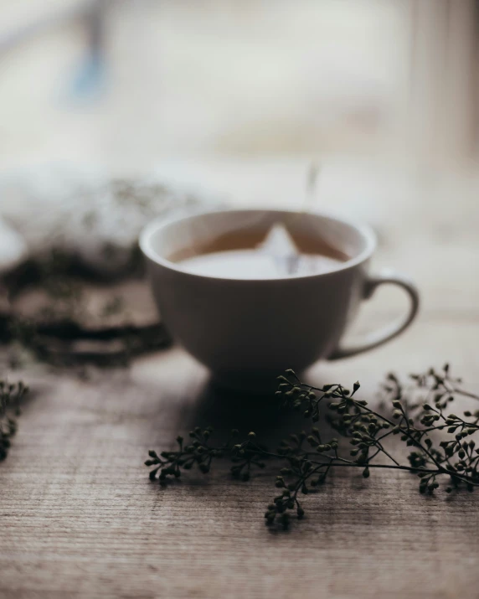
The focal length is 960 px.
If you measured the white ceramic cup with a tape, what would you get along its longest side (inches)? About 4.2 in.
Check the length of the cup rim. Measure in inches. close to 4.0 in
Depth-wise, which is further back, the cup rim or the white ceramic cup? The farther one is the cup rim.
The cup handle — how long is it (inches)? Probably 1.8 in.
